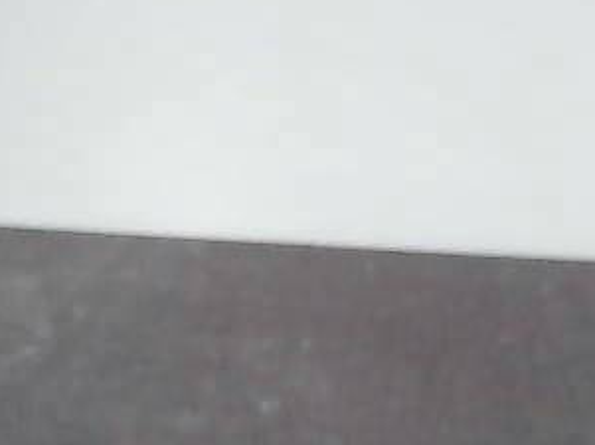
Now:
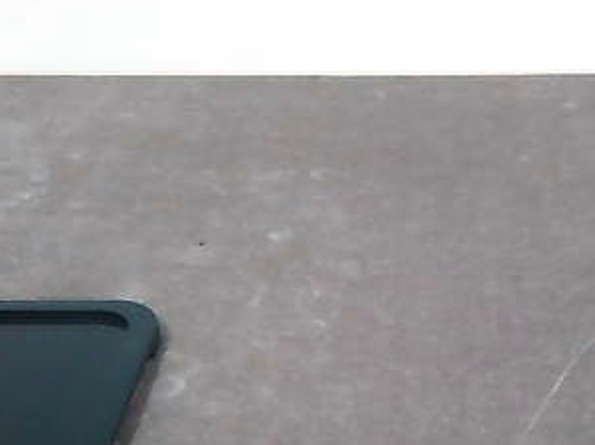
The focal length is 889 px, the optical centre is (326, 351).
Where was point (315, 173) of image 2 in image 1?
[305, 343]
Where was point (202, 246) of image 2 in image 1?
[194, 413]
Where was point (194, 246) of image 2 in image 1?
[187, 412]
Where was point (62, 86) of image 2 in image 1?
[70, 241]
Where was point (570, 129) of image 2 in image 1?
[545, 313]
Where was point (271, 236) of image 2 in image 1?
[261, 406]
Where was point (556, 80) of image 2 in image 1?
[533, 262]
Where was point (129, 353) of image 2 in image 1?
out of view
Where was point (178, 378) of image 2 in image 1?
out of view
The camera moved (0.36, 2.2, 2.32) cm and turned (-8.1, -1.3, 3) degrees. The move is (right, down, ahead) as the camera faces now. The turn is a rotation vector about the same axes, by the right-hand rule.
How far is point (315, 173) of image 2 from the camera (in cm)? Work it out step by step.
Same point in image 1: (305, 343)
Lens distortion: small
Without the rotation = (305, 343) rotated by (8.1, 1.3, -3) degrees = (321, 217)
Disparity in y = 217 - 173 = 44 px
Pixels from centre = 217 - 351 = -134 px
Depth = (focal length * move down - pixels from centre * move ahead) / disparity = (889 * 2.2 - (-134) * 2.32) / 44 = (1955.8 - (-310.88)) / 44 = 2266.68 / 44 = 51.5 cm
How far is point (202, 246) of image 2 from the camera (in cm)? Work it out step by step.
Same point in image 1: (194, 413)
Lens distortion: small
Without the rotation = (194, 413) rotated by (8.1, 1.3, -3) degrees = (215, 293)
Disparity in y = 293 - 246 = 47 px
Pixels from centre = 293 - 351 = -58 px
Depth = (focal length * move down - pixels from centre * move ahead) / disparity = (889 * 2.2 - (-58) * 2.32) / 47 = (1955.8 - (-134.56)) / 47 = 2090.36 / 47 = 44.5 cm
